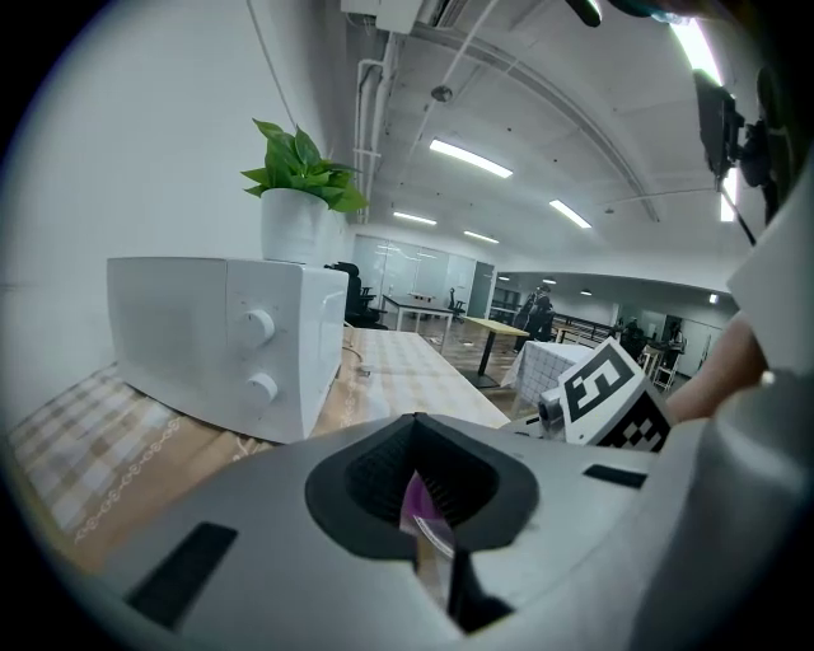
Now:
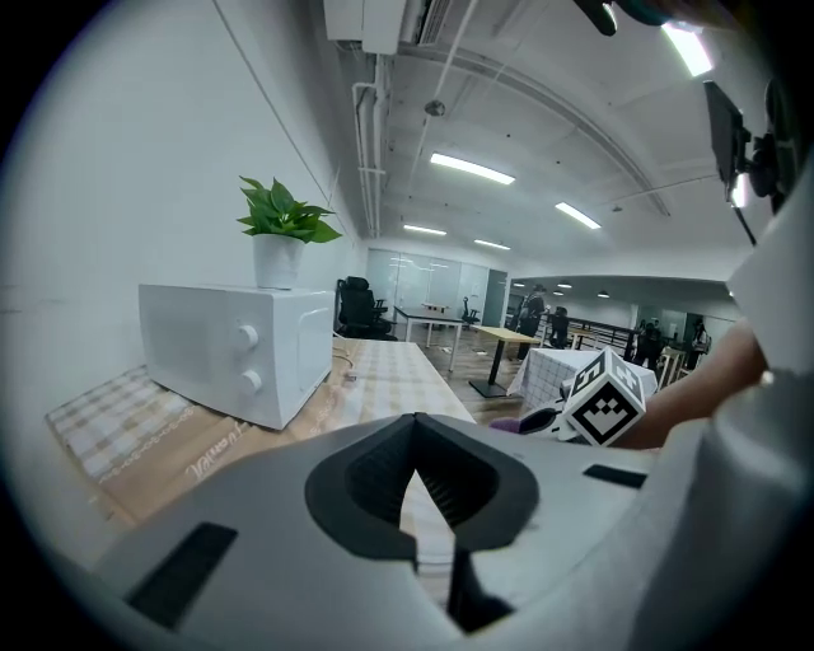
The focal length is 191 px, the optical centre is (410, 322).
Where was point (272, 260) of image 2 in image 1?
[290, 223]
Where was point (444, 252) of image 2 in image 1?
[432, 242]
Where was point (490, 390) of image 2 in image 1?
[479, 382]
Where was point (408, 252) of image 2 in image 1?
[396, 240]
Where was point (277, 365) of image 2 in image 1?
[302, 365]
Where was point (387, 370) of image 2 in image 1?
[399, 363]
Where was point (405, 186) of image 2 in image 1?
[397, 172]
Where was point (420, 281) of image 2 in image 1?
[406, 270]
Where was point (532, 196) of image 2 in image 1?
[527, 191]
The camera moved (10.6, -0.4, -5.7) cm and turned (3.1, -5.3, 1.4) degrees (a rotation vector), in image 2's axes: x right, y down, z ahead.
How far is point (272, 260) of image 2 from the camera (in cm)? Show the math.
Match in image 1: (290, 223)
Lens distortion: too large to triangulate
Estimated depth ≈ 30.0 cm
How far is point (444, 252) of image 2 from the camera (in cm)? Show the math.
Match in image 1: (432, 242)
Lens distortion: small
With the camera's turn undone = (432, 242) rotated by (-3.1, 5.3, -1.4) degrees = (448, 252)
Shift in x = 448 - 444 = 4 px, too small to triangulate
Estimated depth ≈ 545.7 cm
